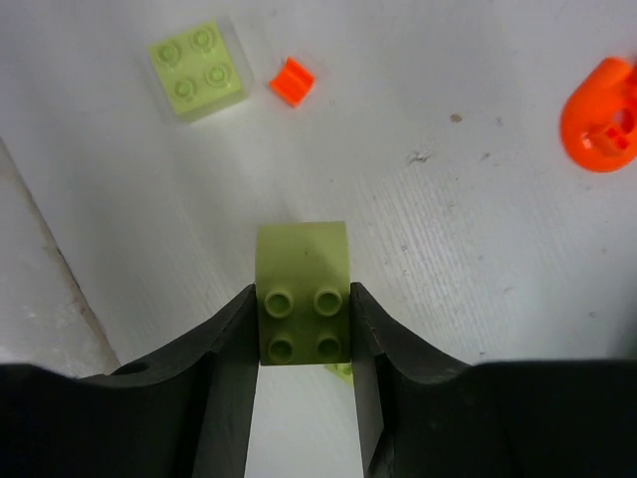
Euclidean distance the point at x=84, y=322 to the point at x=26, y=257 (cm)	4.2
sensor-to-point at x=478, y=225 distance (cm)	20.2
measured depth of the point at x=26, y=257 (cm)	19.1
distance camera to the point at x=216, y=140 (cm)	19.1
